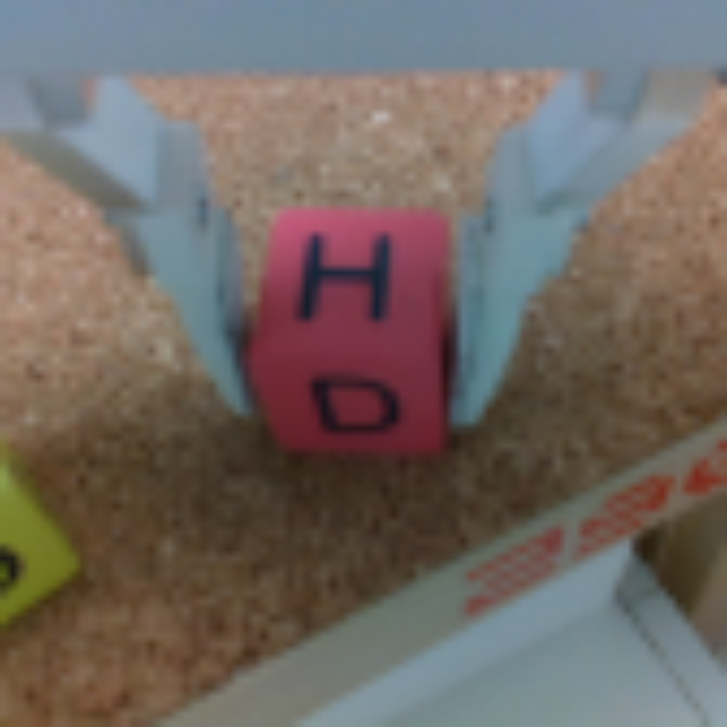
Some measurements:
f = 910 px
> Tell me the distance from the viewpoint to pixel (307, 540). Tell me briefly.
It's about 17.9 cm away.
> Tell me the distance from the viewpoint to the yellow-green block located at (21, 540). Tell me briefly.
It's about 16.1 cm away.
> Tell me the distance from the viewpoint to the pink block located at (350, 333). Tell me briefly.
It's about 16.7 cm away.
